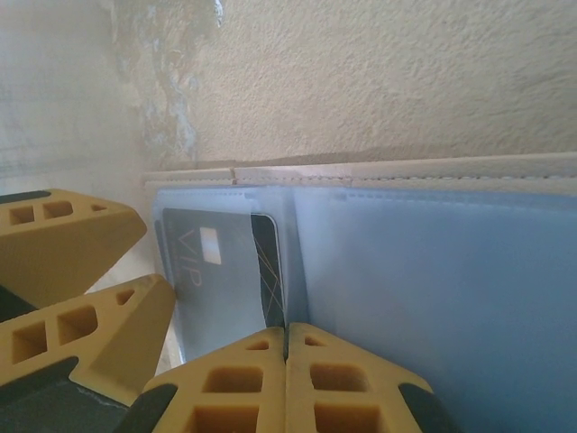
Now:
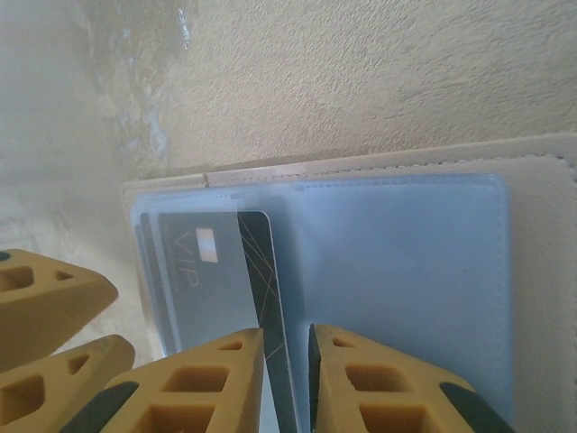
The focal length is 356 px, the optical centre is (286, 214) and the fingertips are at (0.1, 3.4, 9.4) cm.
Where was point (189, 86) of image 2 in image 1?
[222, 71]
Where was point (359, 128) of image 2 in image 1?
[447, 127]
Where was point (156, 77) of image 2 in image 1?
[184, 61]
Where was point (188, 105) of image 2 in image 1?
[221, 94]
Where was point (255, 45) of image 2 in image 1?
[305, 19]
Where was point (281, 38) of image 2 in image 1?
[341, 8]
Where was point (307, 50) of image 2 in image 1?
[377, 23]
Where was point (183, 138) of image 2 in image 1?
[214, 133]
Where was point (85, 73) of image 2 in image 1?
[108, 59]
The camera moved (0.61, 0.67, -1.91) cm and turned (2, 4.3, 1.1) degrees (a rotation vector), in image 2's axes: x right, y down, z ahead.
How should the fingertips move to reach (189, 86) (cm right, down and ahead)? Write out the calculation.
Same point in image 1: (222, 71)
Lens distortion: small
Corrected for the turn = (222, 71) rotated by (-2, -4.3, -1.1) degrees = (192, 85)
Shift in x = 192 - 189 = 3 px, too small to triangulate
Depth by eye ≈ 12.0 cm
Right of the camera = (x - centre x) * depth / focal length = (189 - 286) * 12.0 / 356 = -3.3 cm
Down from the camera = (y - centre y) * depth / focal length = (86 - 214) * 12.0 / 356 = -4.3 cm
Offset = (right, down, depth) - fingertips = (-3.3, -4.3, 12.0) - (0.1, 3.4, 9.4) = (-3.4, -7.7, 2.6) cm
Between the fingers? no
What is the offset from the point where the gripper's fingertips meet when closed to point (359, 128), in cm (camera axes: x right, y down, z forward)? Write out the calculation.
Same point in image 1: (447, 127)
Lens distortion: small
Corrected for the turn = (447, 127) rotated by (-2, -4.3, -1.1) degrees = (413, 140)
Shift in x = 413 - 359 = 54 px
Pixels from centre = 413 - 286 = 127 px
Depth = (focal length * move right - pixels from centre * move ahead) / shift = (356 * 0.61 - 127 * (-1.91)) / 54 = (217.16 - (-242.57)) / 54 = 459.73 / 54 = 8.5 cm
Right of the camera = (x - centre x) * depth / focal length = (359 - 286) * 8.5 / 356 = 1.7 cm
Down from the camera = (y - centre y) * depth / focal length = (128 - 214) * 8.5 / 356 = -2.1 cm
Offset = (right, down, depth) - fingertips = (1.7, -2.1, 8.5) - (0.1, 3.4, 9.4) = (1.6, -5.5, -0.9) cm
Between the fingers? no
